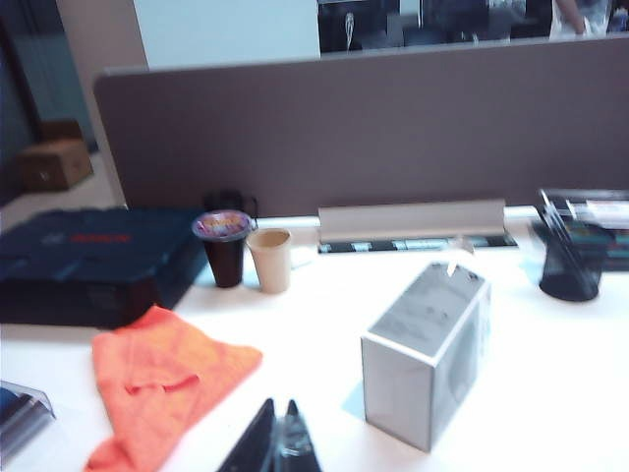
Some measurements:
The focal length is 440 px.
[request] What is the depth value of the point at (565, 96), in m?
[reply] 0.809 m.
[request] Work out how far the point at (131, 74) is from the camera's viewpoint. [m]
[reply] 0.835 m.
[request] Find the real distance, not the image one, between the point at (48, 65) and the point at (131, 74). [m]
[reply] 3.886 m.
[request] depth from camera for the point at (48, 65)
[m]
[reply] 3.915 m.
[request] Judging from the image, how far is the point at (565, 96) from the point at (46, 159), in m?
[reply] 3.788 m.
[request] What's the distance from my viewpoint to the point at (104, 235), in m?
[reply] 0.787 m.
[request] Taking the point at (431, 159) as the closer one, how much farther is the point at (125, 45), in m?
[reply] 1.173 m.
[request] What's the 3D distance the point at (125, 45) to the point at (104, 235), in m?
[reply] 1.623 m.
